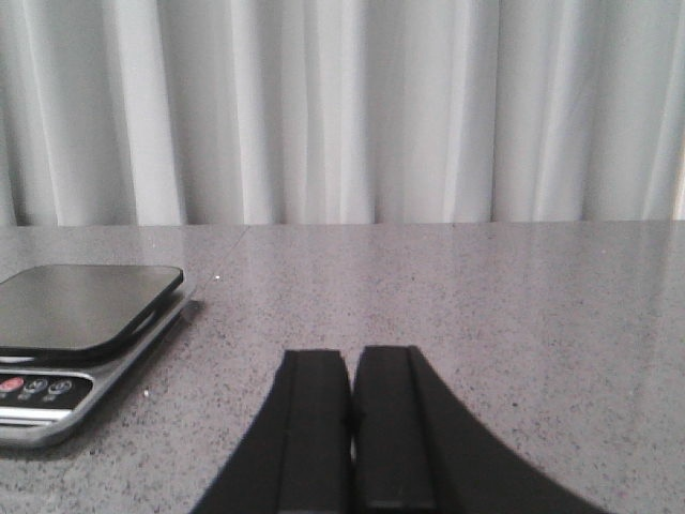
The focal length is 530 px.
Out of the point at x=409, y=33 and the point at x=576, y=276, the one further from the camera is the point at x=409, y=33.
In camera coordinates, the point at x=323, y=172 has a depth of 732 mm.
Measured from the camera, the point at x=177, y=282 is 421 mm away.
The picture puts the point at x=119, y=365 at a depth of 324 mm.
